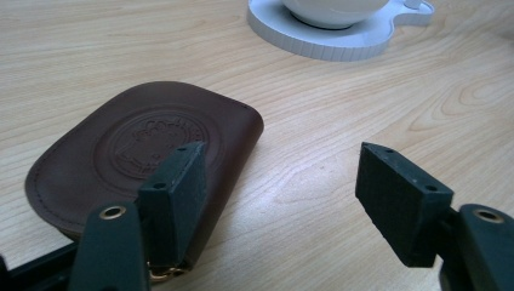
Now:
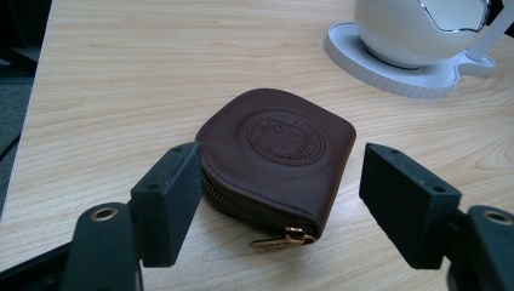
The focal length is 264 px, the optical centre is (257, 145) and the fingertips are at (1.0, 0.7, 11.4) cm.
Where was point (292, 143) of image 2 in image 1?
[166, 149]
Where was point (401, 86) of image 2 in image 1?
[329, 51]
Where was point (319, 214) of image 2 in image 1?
[193, 236]
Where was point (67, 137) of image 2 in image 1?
out of view
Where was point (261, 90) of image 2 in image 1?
[145, 85]
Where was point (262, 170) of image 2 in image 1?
[117, 194]
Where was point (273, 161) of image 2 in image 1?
[135, 179]
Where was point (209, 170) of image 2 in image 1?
[38, 209]
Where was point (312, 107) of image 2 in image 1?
[205, 96]
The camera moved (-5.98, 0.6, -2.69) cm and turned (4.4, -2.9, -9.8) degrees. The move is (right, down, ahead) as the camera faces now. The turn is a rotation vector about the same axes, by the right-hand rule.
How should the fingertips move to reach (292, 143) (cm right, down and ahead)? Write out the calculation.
Same point in image 1: (166, 149)
Lens distortion: small
With the camera's turn undone = (166, 149) rotated by (-4.4, 2.9, 9.8) degrees = (179, 155)
Shift in x = 179 − 292 = -113 px
Pixels from centre = 179 − 257 = -78 px
Depth = (focal length × move right − pixels from centre × move ahead) / shift = (264 × (-5.98) − (-78) × (-2.69)) / (-113) = (-1578.72 − 209.82) / (-113) = -1788.54 / (-113) = 15.8 cm
Right of the camera = (x − centre x) × depth / focal length = (292 − 257) × 15.8 / 264 = 2.1 cm
Down from the camera = (y − centre y) × depth / focal length = (143 − 145) × 15.8 / 264 = -0.1 cm
Offset = (right, down, depth) − fingertips = (2.1, -0.1, 15.8) − (1.0, 0.7, 11.4) = (1.1, -0.8, 4.4) cm
Between the fingers? no
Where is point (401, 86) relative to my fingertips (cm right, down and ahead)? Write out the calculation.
Same point in image 1: (329, 51)
Lens distortion: small
With the camera's turn undone = (329, 51) rotated by (-4.4, 2.9, 9.8) degrees = (355, 86)
Shift in x = 355 − 401 = -46 px
Pixels from centre = 355 − 257 = 98 px
Depth = (focal length × move right − pixels from centre × move ahead) / shift = (264 × (-5.98) − 98 × (-2.69)) / (-46) = (-1578.72 − (-263.62)) / (-46) = -1315.1 / (-46) = 28.6 cm
Right of the camera ≈ 15.8 cm
Down from the camera ≈ -6.5 cm
Offset = (right, down, depth) − fingertips = (15.8, -6.5, 28.6) − (1.0, 0.7, 11.4) = (14.8, -7.2, 17.2) cm
Between the fingers? no
